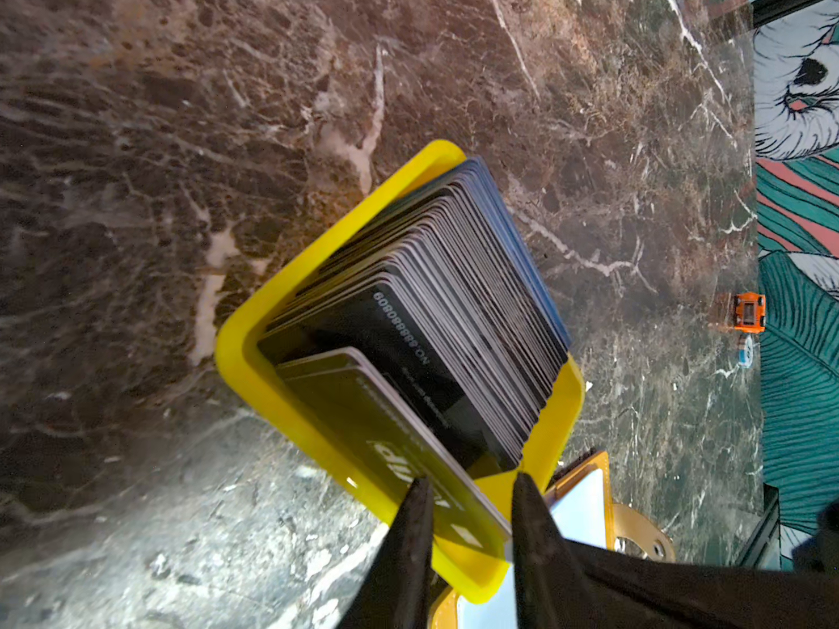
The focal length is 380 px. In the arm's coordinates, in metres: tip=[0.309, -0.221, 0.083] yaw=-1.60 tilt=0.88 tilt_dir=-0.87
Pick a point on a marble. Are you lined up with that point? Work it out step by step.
Marble: at (179, 100)
Where the gripper would land if lowered vertically: (444, 486)
Error right in the image ≈ -0.054 m
Error up in the image ≈ 0.102 m
Image right, in the arm's axes = (cos(yaw), sin(yaw)) = (cos(-1.60), sin(-1.60)) = (-0.029, -1.000)
Image up, in the arm's axes = (-sin(yaw), cos(yaw)) = (1.000, -0.029)
Move = error right × image right + error up × image up = -0.054 × (-0.029, -1.000) + 0.102 × (1.000, -0.029) = (0.104, 0.051) m
Target = tip + move = (0.309, -0.221) + (0.104, 0.051) = (0.413, -0.170) m
Length of the move = √(0.104² + 0.051²) = 0.116 m
Lined up (within 0.02 m)? 0.116 ≥ 0.02, so no
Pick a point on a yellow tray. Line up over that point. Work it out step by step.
Yellow tray: at (474, 573)
Where the gripper would land if lowered vertically: (444, 486)
Error right in the image ≈ 0.034 m
Error up in the image ≈ -0.046 m
Image right, in the arm's axes = (cos(yaw), sin(yaw)) = (cos(-1.60), sin(-1.60)) = (-0.029, -1.000)
Image up, in the arm's axes = (-sin(yaw), cos(yaw)) = (1.000, -0.029)
Move = error right × image right + error up × image up = 0.034 × (-0.029, -1.000) + (-0.046) × (1.000, -0.029) = (-0.047, -0.033) m
Target = tip + move = (0.309, -0.221) + (-0.047, -0.033) = (0.262, -0.254) m
Length of the move = √((-0.047)² + (-0.033)²) = 0.057 m
Lined up to begin with (within 0.02 m)? 0.057 ≥ 0.02, so no
